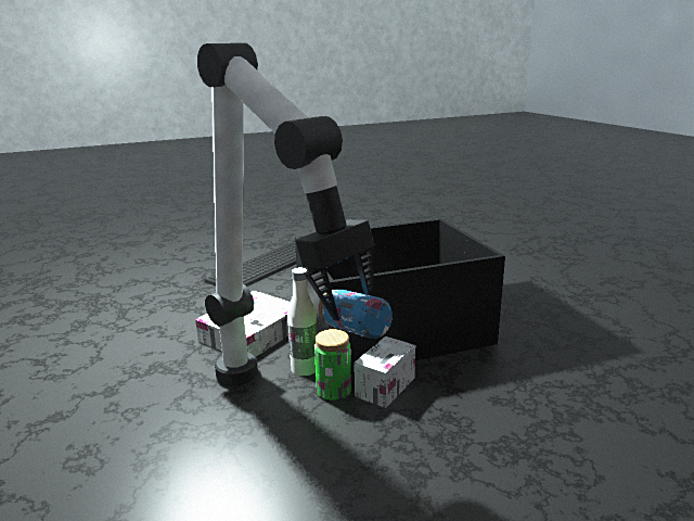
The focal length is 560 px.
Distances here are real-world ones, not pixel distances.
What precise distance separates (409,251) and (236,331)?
0.543m

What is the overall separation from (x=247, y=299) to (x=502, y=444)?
55.5cm

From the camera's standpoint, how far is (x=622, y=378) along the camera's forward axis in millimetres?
1160

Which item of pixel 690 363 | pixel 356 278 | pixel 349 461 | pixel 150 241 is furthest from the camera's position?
pixel 150 241

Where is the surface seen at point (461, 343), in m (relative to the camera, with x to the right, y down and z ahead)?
(0.259, 0.188, 1.264)

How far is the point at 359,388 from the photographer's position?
1104 mm

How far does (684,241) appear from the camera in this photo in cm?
191.9

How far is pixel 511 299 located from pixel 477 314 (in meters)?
0.315

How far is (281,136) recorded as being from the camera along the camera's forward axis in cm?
80.0

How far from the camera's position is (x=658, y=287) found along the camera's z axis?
62.05 inches

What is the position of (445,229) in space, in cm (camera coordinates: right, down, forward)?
(25.5, -8.0, 145.3)

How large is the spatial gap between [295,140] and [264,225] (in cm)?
143.0

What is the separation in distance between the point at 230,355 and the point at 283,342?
0.196 meters

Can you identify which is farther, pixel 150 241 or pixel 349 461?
pixel 150 241

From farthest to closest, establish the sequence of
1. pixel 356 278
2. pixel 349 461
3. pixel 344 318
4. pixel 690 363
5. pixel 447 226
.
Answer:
1. pixel 447 226
2. pixel 690 363
3. pixel 356 278
4. pixel 349 461
5. pixel 344 318

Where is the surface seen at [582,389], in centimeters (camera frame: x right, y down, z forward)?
(47.6, 26.0, 112.7)

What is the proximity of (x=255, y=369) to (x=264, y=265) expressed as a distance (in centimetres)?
60.9

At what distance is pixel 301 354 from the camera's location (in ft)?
3.852

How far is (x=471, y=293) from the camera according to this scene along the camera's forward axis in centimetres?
122.5

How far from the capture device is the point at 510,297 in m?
1.530

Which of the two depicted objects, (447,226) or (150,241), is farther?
(150,241)

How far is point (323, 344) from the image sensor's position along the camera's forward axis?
1065mm
